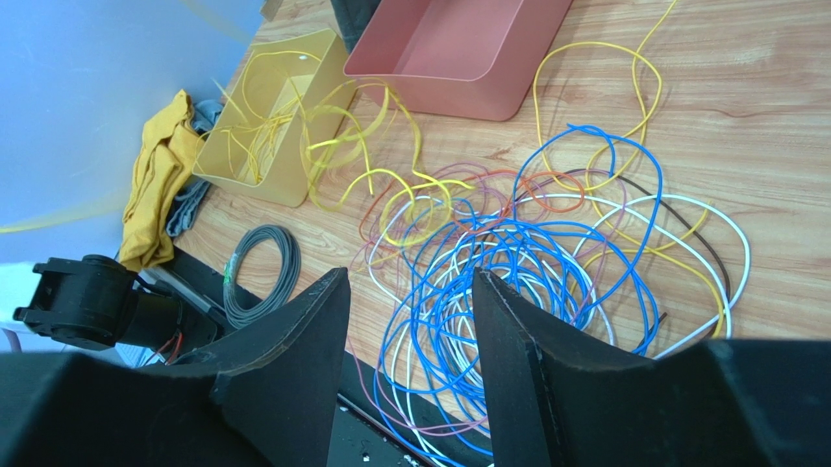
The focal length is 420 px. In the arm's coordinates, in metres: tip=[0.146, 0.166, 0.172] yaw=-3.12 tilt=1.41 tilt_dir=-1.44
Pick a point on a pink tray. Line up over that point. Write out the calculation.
Pink tray: pixel (454, 50)
Spot straight below the gripper: (546, 358)
Error right in the image ≈ -0.044 m
Error up in the image ≈ 0.317 m
Image right, in the arm's axes = (cos(yaw), sin(yaw)) = (cos(-3.12), sin(-3.12)) = (-1.000, -0.022)
Image up, in the arm's axes = (-sin(yaw), cos(yaw)) = (0.022, -1.000)
Move = error right × image right + error up × image up = -0.044 × (-1.000, -0.022) + 0.317 × (0.022, -1.000) = (0.051, -0.316) m
Target = tip + move = (0.146, 0.166) + (0.051, -0.316) = (0.197, -0.150) m
Distance to move = √(0.051² + (-0.316)²) = 0.320 m
Lined up to begin with (within 0.02 m)? 0.320 ≥ 0.02, so no
